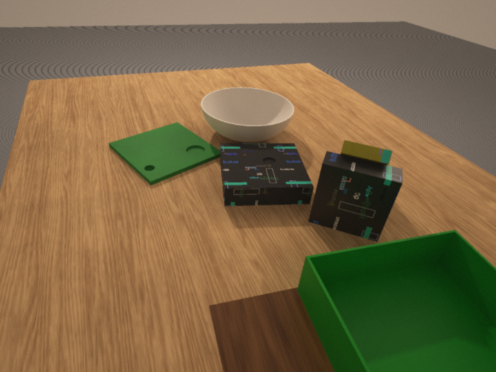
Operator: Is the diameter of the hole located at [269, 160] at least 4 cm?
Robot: no
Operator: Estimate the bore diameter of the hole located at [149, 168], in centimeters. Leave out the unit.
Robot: 2
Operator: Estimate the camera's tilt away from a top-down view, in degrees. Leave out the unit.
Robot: 53
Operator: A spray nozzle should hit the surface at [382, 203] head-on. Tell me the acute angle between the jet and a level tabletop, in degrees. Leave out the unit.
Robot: 0
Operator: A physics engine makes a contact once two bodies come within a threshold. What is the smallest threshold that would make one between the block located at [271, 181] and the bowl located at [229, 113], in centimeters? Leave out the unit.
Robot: 2
